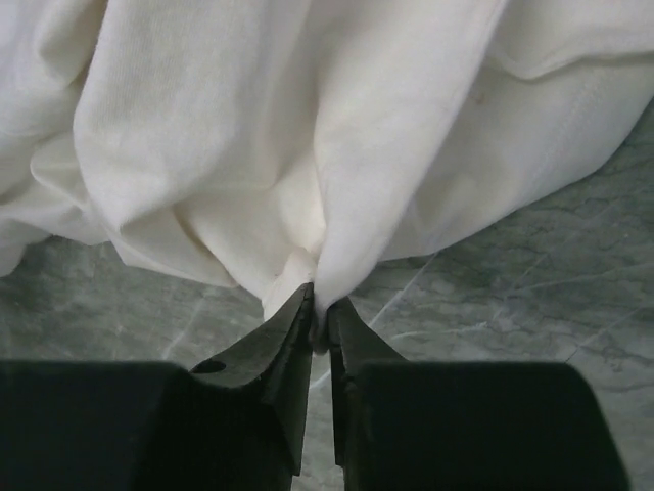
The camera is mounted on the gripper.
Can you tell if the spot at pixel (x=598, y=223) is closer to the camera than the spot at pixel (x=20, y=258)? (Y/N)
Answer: Y.
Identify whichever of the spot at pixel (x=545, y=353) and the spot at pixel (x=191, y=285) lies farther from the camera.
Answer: The spot at pixel (x=191, y=285).
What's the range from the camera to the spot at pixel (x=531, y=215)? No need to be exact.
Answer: 161 millimetres.
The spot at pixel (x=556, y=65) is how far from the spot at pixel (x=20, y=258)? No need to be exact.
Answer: 303 millimetres.
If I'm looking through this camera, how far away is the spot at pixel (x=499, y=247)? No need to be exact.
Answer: 170 millimetres.
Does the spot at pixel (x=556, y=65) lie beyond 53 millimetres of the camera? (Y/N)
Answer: Y.
